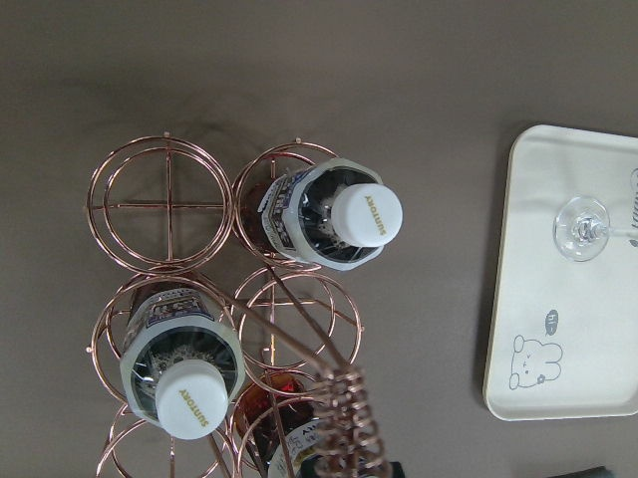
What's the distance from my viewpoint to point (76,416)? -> ~15.5 inches
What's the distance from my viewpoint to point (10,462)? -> ~15.2 inches
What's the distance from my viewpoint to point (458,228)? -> ~18.2 inches
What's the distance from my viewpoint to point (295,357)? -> ~17.1 inches
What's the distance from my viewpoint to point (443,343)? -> ~18.5 inches
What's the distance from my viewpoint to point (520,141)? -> ~18.0 inches
